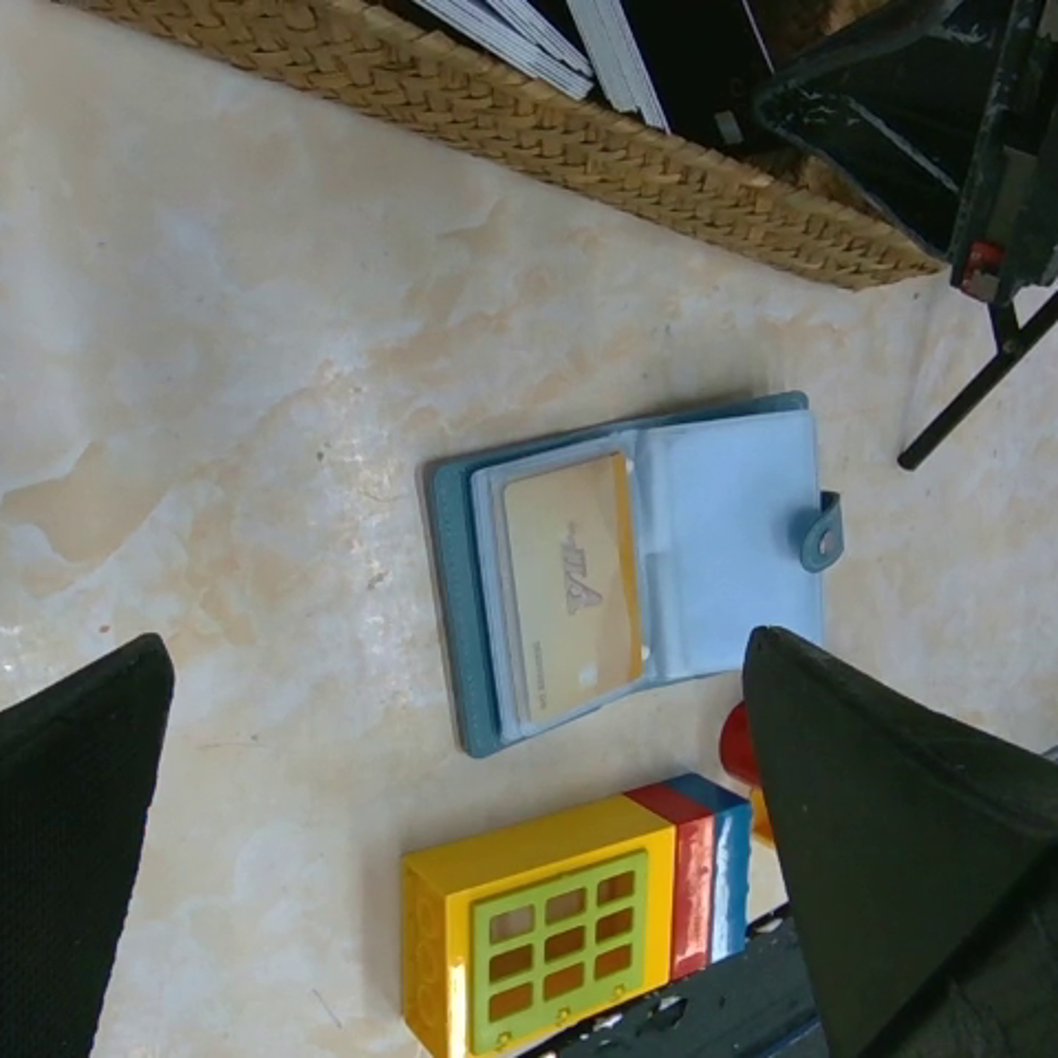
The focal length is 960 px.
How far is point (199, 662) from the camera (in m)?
0.281
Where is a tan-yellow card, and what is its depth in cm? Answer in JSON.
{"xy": [567, 505], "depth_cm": 32.5}
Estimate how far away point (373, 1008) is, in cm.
32.9
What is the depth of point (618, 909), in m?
0.336
